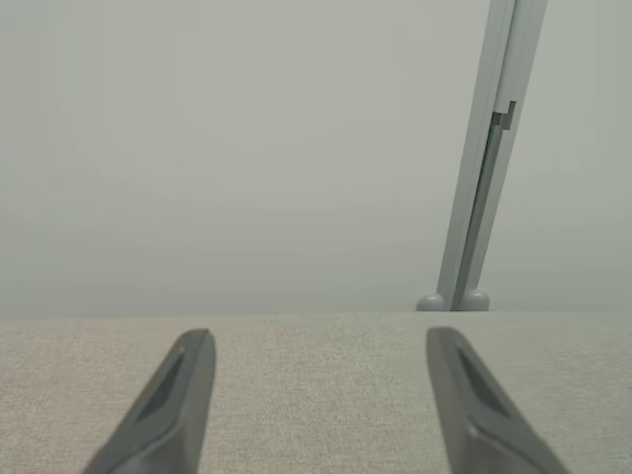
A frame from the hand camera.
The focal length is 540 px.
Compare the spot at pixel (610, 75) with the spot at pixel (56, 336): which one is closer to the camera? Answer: the spot at pixel (56, 336)
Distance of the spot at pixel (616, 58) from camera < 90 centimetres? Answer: yes
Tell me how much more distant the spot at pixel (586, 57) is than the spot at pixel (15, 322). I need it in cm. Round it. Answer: 27 centimetres
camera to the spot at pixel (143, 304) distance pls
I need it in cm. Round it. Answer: 71 centimetres
